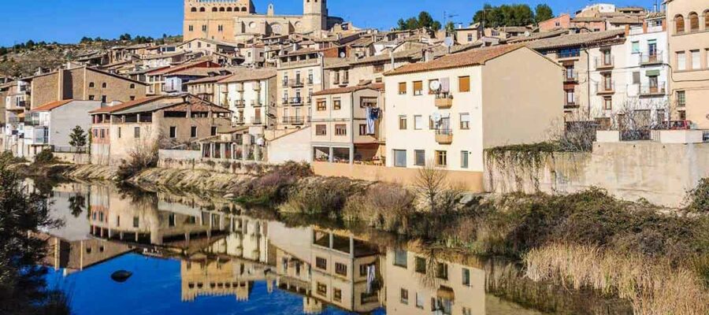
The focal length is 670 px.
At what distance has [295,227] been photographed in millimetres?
30344

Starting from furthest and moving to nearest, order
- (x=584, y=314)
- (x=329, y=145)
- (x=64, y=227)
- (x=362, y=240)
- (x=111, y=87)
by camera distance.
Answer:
1. (x=111, y=87)
2. (x=329, y=145)
3. (x=64, y=227)
4. (x=362, y=240)
5. (x=584, y=314)

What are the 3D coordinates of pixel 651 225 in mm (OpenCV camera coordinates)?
(8694, 1992, 19500)

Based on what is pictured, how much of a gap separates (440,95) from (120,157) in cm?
3319

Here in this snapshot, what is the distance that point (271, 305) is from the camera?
19.1m

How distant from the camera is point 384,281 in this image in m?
21.3

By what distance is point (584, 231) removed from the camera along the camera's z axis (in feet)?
66.1

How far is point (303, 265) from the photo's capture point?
24078mm

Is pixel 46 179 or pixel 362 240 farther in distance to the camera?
pixel 46 179

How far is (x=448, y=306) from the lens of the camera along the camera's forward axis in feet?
60.8

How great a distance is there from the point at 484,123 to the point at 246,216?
42.1 ft

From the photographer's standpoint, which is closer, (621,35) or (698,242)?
(698,242)

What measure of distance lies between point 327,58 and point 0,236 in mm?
38188

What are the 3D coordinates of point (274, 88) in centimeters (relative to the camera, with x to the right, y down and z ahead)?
(-672, -579, 5603)

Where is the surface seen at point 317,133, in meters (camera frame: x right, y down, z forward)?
(-2.21, -1.42, 39.44)

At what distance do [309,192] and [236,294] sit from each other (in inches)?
535

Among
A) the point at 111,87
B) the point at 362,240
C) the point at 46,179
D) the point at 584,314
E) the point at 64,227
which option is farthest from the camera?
the point at 111,87

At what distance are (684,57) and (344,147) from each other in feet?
57.6

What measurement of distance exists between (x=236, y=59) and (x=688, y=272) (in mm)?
68140

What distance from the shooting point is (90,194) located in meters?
43.6

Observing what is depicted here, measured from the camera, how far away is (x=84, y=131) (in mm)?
62406

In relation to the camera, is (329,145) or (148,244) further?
(329,145)

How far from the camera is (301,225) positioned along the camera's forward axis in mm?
30641
